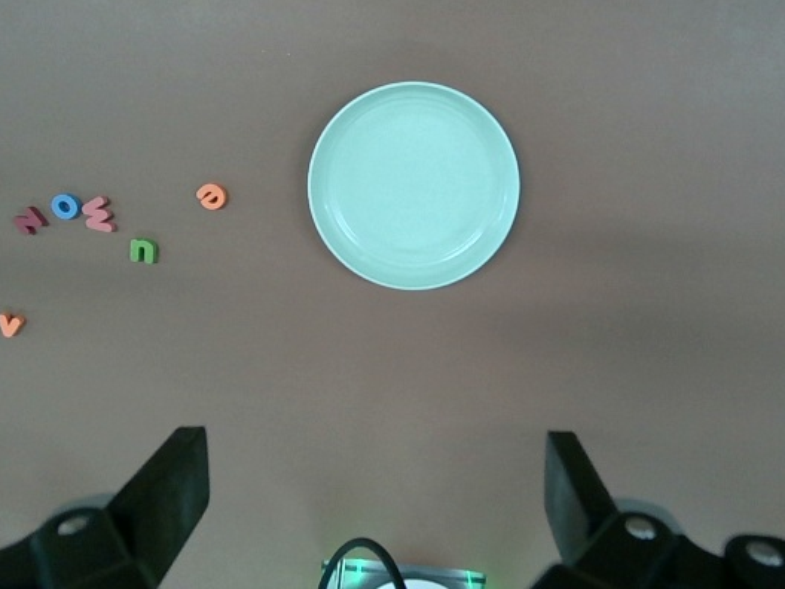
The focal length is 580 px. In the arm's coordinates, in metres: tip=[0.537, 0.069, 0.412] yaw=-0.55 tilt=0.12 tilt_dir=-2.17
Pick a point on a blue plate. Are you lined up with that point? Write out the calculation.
Blue plate: at (414, 168)
Going straight down, the gripper lands at: (407, 197)
Offset right in the image ≈ 0.007 m
Offset up in the image ≈ 0.028 m
Image right, in the arm's axes = (cos(yaw), sin(yaw)) = (cos(-0.55), sin(-0.55)) = (0.853, -0.523)
Image up, in the arm's axes = (-sin(yaw), cos(yaw)) = (0.523, 0.853)
Move = offset right × image right + offset up × image up = 0.007 × (0.853, -0.523) + 0.028 × (0.523, 0.853) = (0.021, 0.020) m
Goal = tip + move = (0.537, 0.069) + (0.021, 0.020) = (0.558, 0.089) m
Length of the move = √(0.021² + 0.020²) = 0.029 m
Lined up (within 0.02 m)? 0.029 ≥ 0.02, so no
